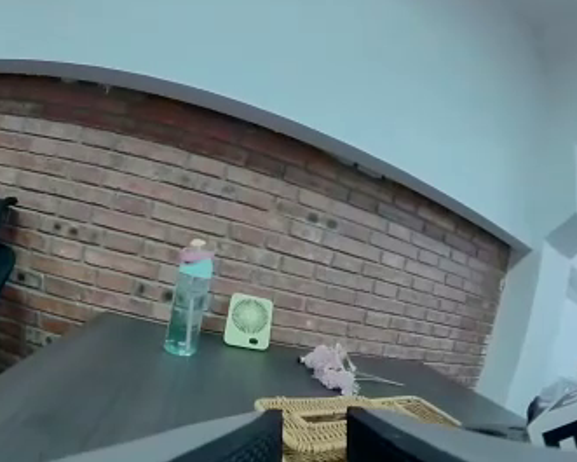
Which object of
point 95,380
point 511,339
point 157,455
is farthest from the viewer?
point 511,339

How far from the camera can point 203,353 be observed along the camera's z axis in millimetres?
621

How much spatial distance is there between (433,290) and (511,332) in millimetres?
577

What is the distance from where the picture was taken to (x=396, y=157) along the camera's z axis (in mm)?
850

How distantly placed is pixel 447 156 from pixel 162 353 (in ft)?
3.701

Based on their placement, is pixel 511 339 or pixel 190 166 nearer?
pixel 190 166

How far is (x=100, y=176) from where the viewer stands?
76.5 centimetres

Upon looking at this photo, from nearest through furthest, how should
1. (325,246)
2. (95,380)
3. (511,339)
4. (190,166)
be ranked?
1. (95,380)
2. (190,166)
3. (325,246)
4. (511,339)

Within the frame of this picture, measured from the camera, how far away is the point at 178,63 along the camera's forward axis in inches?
27.97

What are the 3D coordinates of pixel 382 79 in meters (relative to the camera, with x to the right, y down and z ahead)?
(0.315, -0.550, 0.862)

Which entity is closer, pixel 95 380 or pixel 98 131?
pixel 95 380

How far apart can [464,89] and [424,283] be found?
877 mm

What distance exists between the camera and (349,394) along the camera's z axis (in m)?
0.510

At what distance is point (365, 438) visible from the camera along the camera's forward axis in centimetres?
8.1

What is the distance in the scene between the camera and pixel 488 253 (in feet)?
3.672

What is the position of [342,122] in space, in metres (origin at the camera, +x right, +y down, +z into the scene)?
(0.163, -0.345, 0.812)

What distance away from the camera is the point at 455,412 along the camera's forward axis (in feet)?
1.639

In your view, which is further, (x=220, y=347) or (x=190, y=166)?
(x=190, y=166)

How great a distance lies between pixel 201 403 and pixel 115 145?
80.0 centimetres

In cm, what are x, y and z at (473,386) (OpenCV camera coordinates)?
(100.2, 82.1, 105.6)

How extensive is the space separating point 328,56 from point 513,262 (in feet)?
4.446

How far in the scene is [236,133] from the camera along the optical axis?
0.872 m

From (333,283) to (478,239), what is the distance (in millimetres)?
808
